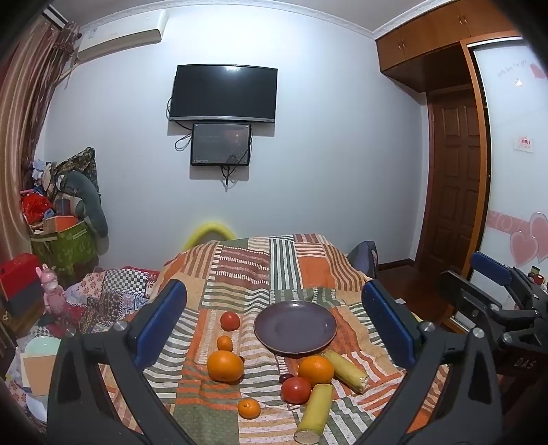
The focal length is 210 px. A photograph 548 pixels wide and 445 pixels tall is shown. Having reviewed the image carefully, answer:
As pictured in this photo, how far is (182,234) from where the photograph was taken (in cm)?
142.3

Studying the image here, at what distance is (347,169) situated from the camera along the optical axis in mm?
1631

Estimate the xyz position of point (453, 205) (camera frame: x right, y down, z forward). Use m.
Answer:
(1.771, -0.156, 1.503)

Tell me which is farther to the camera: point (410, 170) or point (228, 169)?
point (410, 170)

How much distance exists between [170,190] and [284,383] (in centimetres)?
138.5

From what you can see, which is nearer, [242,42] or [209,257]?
[209,257]

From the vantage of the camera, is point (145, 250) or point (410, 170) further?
point (410, 170)

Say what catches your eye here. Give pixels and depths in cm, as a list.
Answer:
- patchwork woven cloth [239, 273]: 64.4 cm

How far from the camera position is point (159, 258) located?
4.628ft

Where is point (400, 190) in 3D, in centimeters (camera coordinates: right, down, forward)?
(127.2, -30.9, 183.7)

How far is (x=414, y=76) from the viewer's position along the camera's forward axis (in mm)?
1343

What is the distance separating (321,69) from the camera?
1.376 meters

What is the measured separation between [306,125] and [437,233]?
171.5cm

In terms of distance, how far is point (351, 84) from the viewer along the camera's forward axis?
1.468 m

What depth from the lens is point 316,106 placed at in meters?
1.447

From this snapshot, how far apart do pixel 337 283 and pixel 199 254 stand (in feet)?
1.556

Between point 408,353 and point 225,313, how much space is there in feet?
1.540

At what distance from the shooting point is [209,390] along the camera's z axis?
257 millimetres
